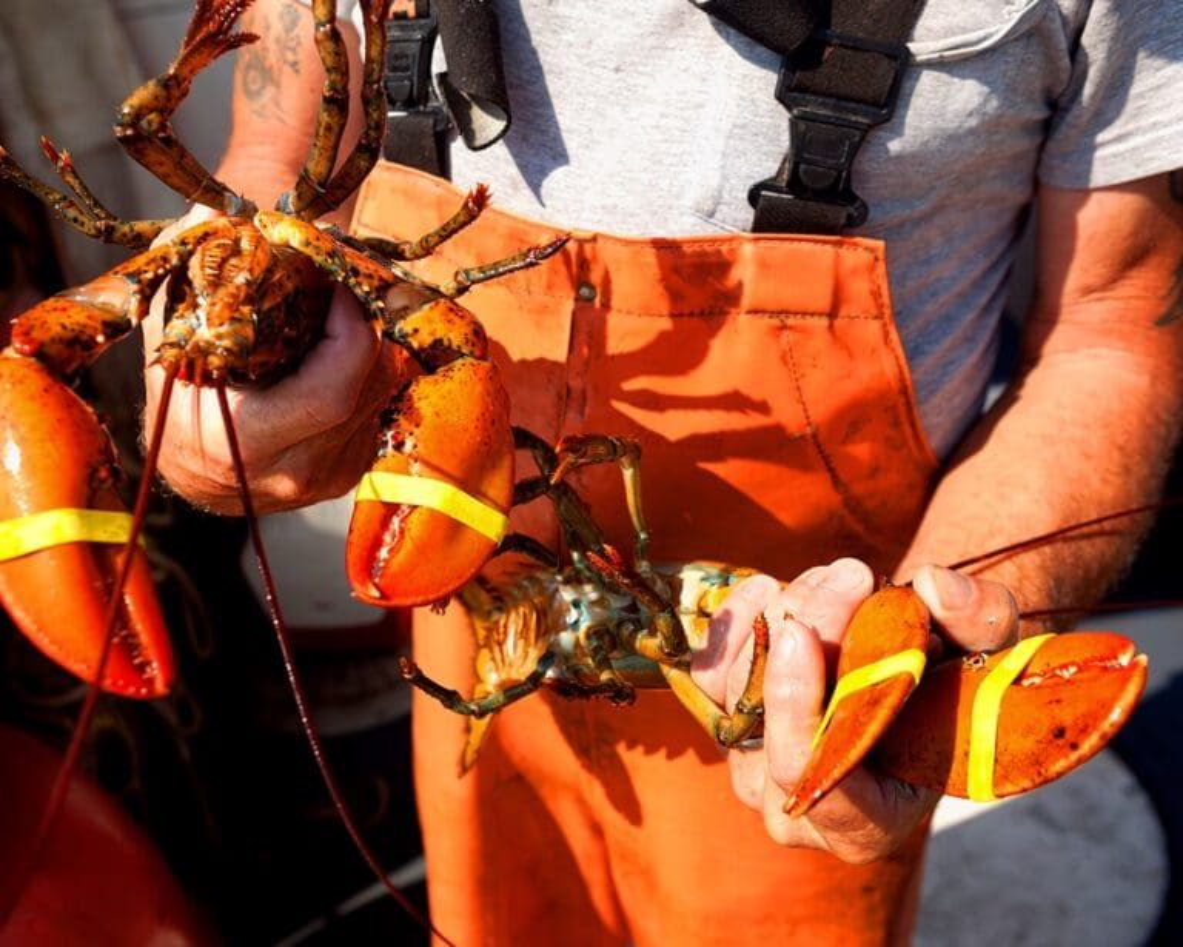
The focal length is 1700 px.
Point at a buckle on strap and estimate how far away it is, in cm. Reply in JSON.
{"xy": [829, 125], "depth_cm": 90.3}
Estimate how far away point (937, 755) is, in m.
0.79
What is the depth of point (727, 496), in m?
1.01
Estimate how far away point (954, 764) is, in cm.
78.2
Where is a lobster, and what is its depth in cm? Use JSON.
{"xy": [871, 689], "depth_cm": 76.9}
